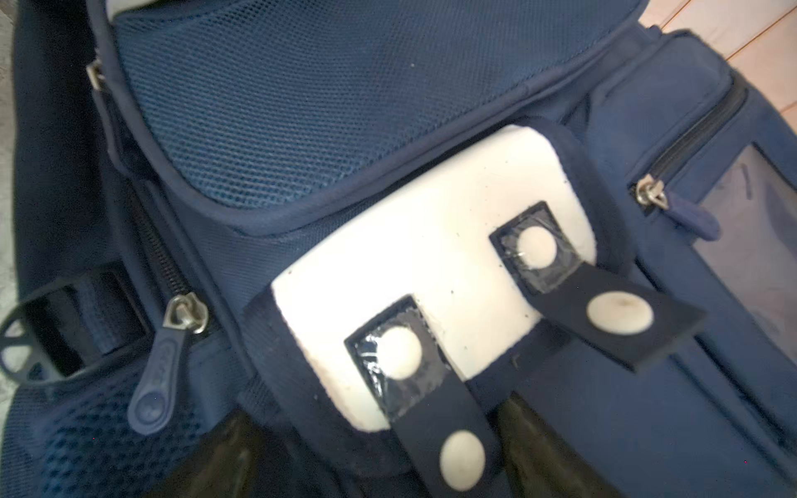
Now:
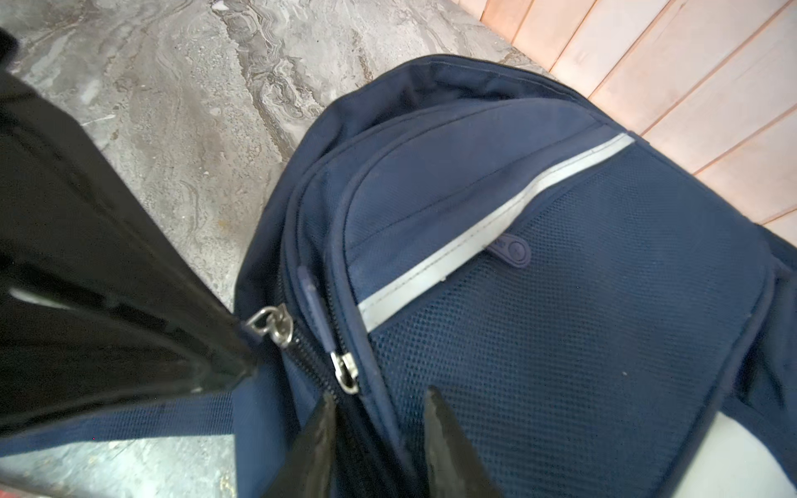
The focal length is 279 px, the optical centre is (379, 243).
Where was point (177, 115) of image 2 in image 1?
out of view
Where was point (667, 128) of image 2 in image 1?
out of view
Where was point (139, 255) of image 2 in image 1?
moved
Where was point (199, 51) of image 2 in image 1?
out of view
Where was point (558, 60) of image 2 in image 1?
out of view
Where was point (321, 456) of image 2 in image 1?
on the gripper
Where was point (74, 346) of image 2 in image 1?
out of view
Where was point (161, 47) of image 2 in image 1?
out of view
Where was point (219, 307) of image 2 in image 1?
moved
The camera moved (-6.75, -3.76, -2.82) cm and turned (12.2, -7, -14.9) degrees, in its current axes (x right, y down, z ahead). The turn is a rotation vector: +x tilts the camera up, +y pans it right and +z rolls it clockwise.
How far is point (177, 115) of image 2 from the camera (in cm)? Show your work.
Match in image 1: out of view, so can't triangulate
Estimated depth ≈ 25.7 cm
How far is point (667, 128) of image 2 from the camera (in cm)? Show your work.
Match in image 1: out of view, so can't triangulate
Estimated depth ≈ 33.1 cm
